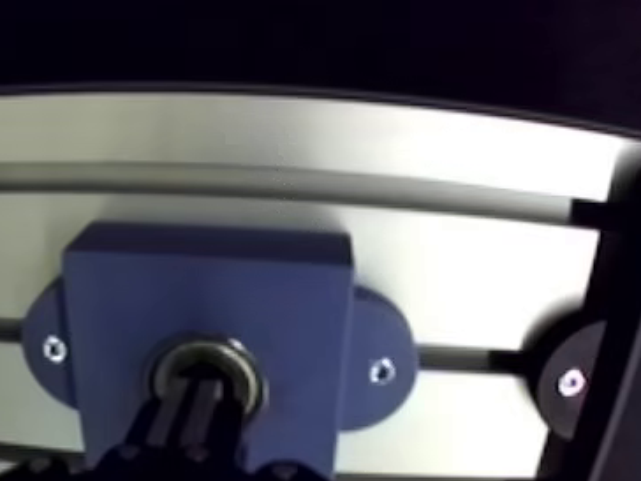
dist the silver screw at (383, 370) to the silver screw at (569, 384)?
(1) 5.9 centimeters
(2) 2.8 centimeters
1
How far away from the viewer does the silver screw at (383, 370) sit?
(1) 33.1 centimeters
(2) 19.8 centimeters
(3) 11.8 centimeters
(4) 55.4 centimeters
2
